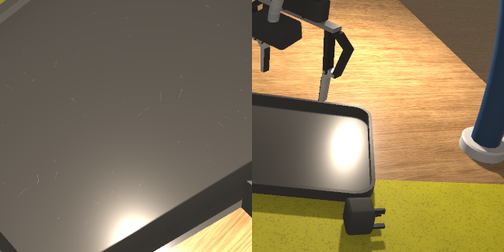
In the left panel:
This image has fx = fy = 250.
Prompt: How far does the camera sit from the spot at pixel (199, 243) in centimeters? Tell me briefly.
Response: Around 26.6 cm.

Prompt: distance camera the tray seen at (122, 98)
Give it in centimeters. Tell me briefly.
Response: I'd say 21.1 cm.

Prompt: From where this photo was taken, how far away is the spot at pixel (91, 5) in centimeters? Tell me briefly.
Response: Roughly 18.8 cm from the viewpoint.

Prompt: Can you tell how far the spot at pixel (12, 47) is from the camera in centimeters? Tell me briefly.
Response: About 18.6 cm.

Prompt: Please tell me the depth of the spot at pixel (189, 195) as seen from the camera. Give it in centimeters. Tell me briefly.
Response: Approximately 24.5 cm.

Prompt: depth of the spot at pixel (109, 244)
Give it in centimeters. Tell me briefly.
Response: About 24.7 cm.

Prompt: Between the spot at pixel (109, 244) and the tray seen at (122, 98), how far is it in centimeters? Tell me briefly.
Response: Straight line: 14.1 cm.

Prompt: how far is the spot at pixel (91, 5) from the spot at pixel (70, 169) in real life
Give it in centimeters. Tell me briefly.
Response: Looks like 13.9 cm.

